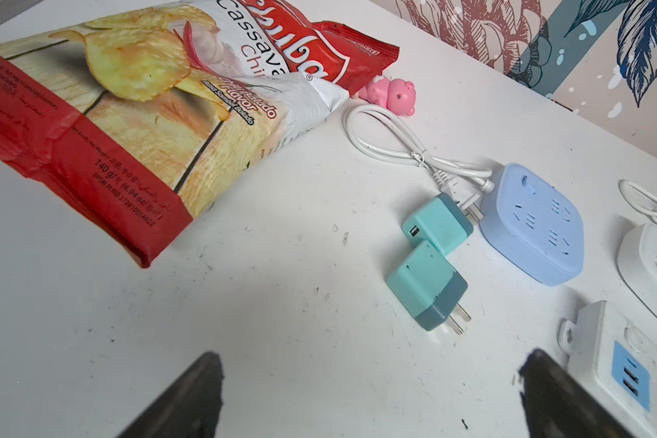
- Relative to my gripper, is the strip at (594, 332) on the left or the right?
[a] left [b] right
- b
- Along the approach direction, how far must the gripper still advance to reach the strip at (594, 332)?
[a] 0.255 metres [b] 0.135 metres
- b
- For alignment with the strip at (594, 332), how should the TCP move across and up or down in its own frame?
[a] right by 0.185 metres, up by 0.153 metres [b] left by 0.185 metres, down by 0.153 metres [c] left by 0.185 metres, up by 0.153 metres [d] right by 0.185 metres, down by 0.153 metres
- d
